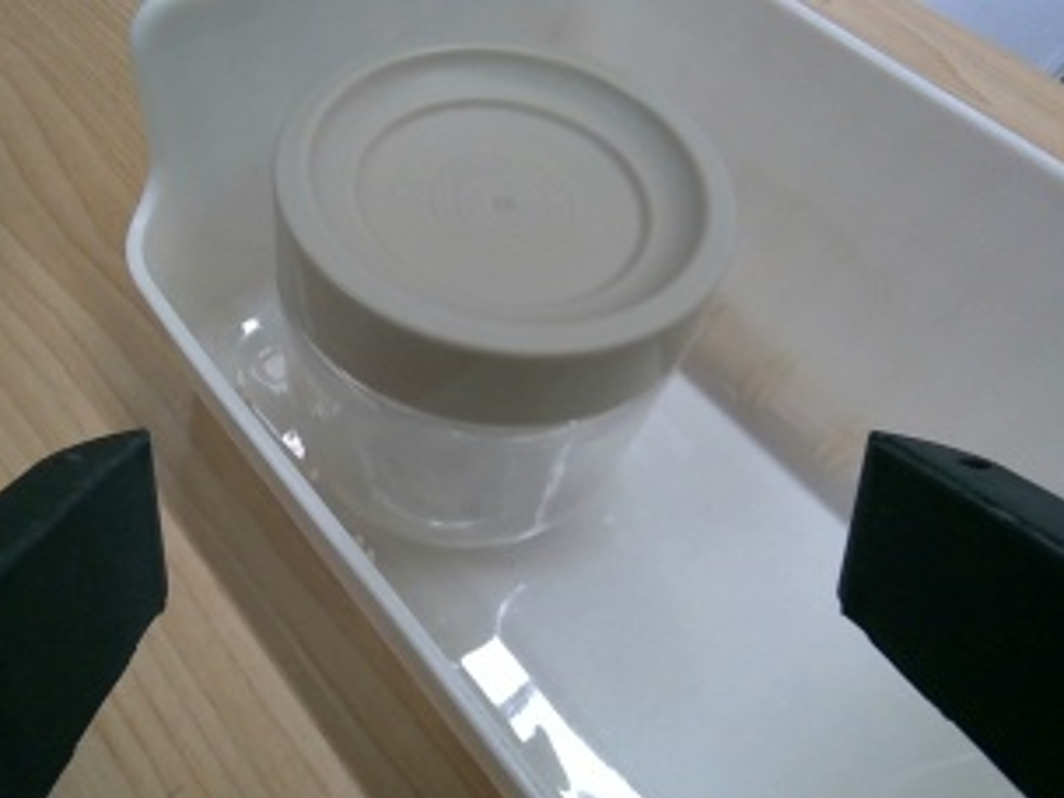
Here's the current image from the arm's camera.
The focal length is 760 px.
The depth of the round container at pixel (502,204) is 13.2 cm.
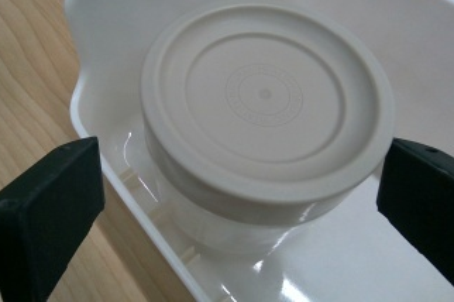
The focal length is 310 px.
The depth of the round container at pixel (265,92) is 10.0 cm.
